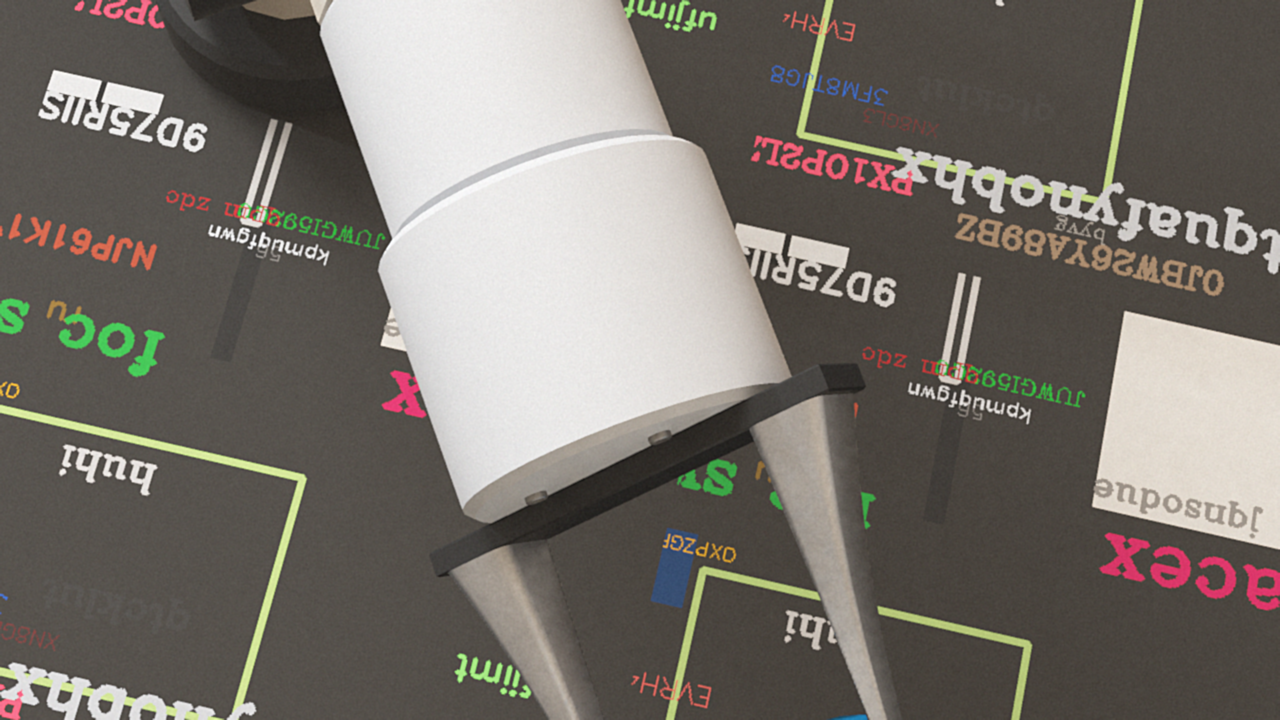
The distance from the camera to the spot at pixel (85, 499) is 0.817 meters.
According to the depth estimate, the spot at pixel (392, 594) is 0.810 meters from the camera.
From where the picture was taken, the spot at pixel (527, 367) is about 0.460 meters away.
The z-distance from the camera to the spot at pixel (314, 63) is 0.836 meters.
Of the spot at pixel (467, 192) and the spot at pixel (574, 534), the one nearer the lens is the spot at pixel (467, 192).
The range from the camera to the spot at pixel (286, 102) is 0.857 meters.
